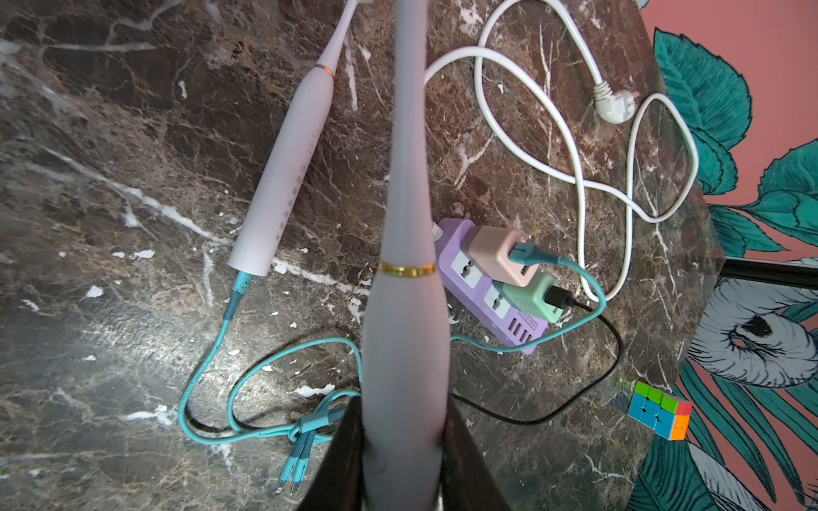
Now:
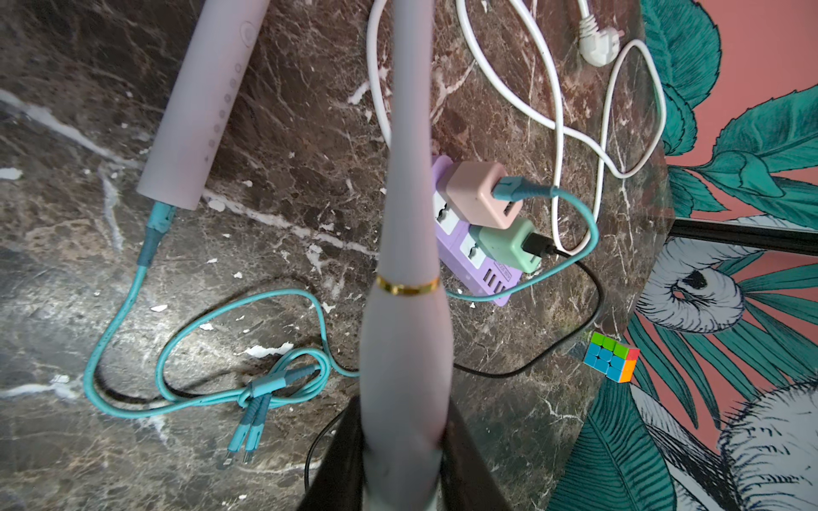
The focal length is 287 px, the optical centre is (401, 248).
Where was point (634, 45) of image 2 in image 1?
[655, 98]
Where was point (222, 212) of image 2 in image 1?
[284, 274]
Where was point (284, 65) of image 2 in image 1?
[335, 158]
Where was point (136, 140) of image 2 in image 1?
[228, 224]
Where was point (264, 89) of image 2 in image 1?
[320, 177]
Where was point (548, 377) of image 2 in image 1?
[586, 429]
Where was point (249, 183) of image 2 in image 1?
[305, 250]
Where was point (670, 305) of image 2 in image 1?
[730, 354]
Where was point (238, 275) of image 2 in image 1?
[293, 325]
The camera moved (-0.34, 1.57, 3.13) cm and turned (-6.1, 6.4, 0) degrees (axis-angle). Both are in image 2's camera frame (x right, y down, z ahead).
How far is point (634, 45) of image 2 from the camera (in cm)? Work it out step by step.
Match in image 1: (655, 98)
Lens distortion: small, but non-square pixels can throw off triangulation
Depth by eye ≈ 38.5 cm
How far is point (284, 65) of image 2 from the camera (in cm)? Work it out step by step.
Match in image 1: (335, 158)
Lens distortion: small, but non-square pixels can throw off triangulation
Depth by eye ≈ 17.0 cm
